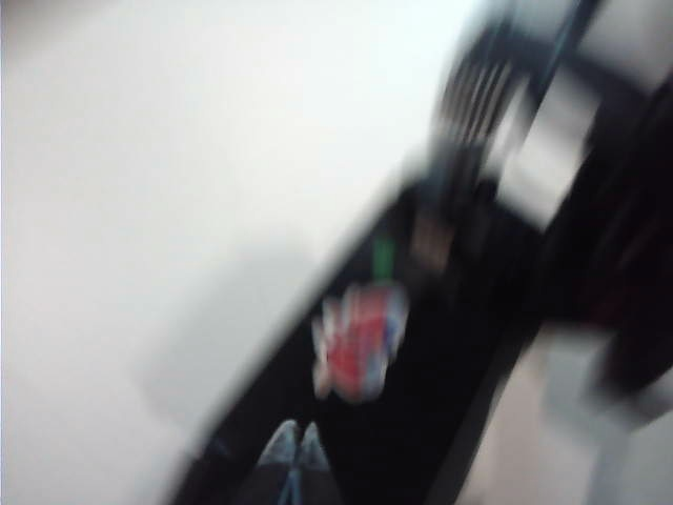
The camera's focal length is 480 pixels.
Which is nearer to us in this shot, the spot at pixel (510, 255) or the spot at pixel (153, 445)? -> the spot at pixel (153, 445)
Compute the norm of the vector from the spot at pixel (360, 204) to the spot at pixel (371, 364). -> 93 mm
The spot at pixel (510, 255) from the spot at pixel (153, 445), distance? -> 167 mm
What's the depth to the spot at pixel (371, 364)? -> 187 mm
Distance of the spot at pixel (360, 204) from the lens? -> 249 mm
